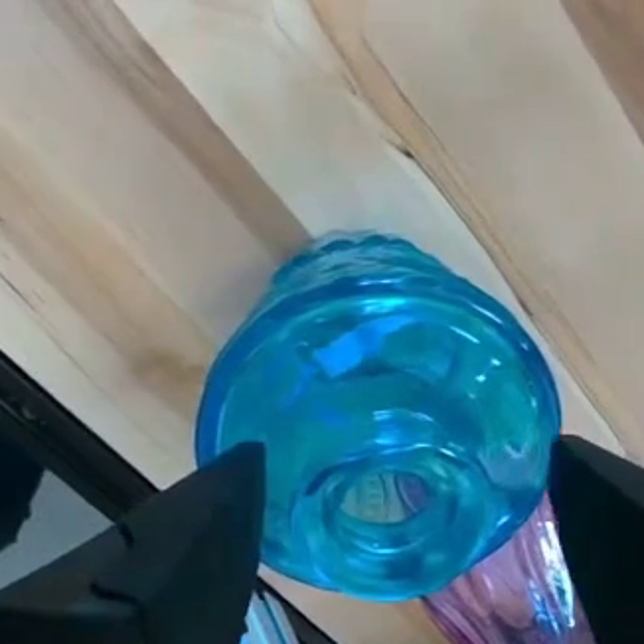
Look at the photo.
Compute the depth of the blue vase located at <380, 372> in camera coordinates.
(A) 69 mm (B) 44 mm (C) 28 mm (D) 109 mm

D

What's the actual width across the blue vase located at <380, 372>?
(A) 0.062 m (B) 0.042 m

A

